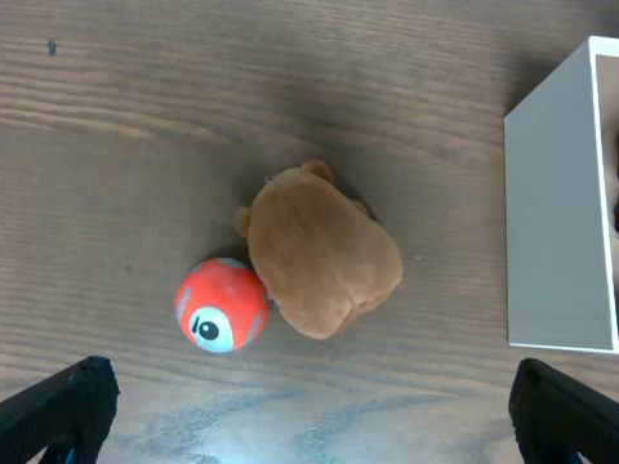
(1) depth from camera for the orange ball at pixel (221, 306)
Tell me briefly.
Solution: That's 245 mm.
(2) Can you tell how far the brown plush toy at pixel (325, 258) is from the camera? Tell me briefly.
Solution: Looks like 227 mm.
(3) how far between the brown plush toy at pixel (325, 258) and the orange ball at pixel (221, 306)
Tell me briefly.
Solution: ~69 mm
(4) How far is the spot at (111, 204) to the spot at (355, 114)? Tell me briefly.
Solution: 203 mm
